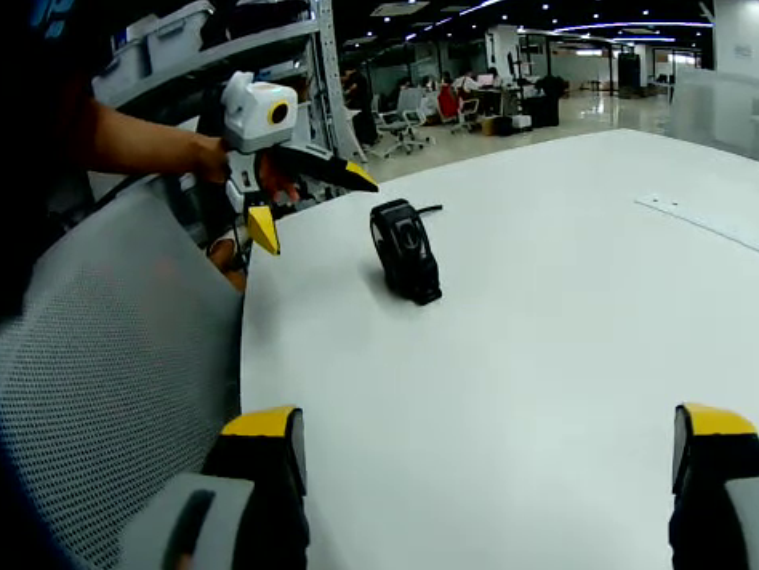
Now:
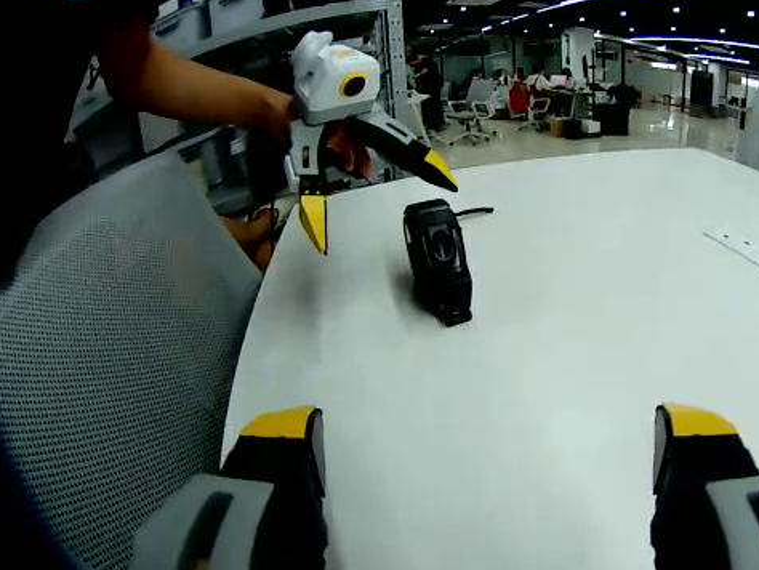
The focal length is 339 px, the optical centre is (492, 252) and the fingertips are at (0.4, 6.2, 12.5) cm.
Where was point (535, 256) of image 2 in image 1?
[487, 241]
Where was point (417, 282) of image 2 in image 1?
[387, 274]
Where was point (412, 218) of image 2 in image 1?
[379, 217]
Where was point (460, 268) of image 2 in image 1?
[426, 254]
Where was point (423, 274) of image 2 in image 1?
[394, 265]
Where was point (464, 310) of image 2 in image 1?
[435, 289]
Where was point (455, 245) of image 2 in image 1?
[420, 235]
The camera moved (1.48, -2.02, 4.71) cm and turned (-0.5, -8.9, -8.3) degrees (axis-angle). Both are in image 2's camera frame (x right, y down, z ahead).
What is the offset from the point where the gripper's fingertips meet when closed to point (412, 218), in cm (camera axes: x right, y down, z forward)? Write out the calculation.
Same point in image 1: (379, 217)
Lens distortion: too large to triangulate
Estimated depth ≈ 28.3 cm
Right of the camera = (x - centre x) · depth / focal length = (412 - 492) · 28.3 / 339 = -6.7 cm
Down from the camera = (y - centre y) · depth / focal length = (218 - 252) · 28.3 / 339 = -2.8 cm
From the fingertips = (right, down, depth) - fingertips = (-6.7, -2.8, 28.3) - (0.4, 6.2, 12.5) = (-7.1, -9.0, 15.8) cm
Between the fingers? no
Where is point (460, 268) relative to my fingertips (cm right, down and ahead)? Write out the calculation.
Same point in image 1: (426, 254)
Lens distortion: small
Corrected for the turn = (426, 254) rotated by (0.5, 8.9, 8.3) degrees = (480, 245)
Parallax in y = 245 - 268 = -23 px
Pixels from centre = 245 - 252 = -7 px
Depth = (focal length · move down - pixels from centre · move ahead) / parallax = (339 · (-2.02) - (-7) · 4.71) / (-23) = (-684.78 - (-32.97)) / (-23) = -651.81 / (-23) = 28.3 cm
Right of the camera = (x - centre x) · depth / focal length = (460 - 492) · 28.3 / 339 = -2.7 cm
Down from the camera = (y - centre y) · depth / focal length = (268 - 252) · 28.3 / 339 = 1.3 cm
From the fingertips = (right, down, depth) - fingertips = (-2.7, 1.3, 28.3) - (0.4, 6.2, 12.5) = (-3.1, -4.9, 15.8) cm
Between the fingers? no
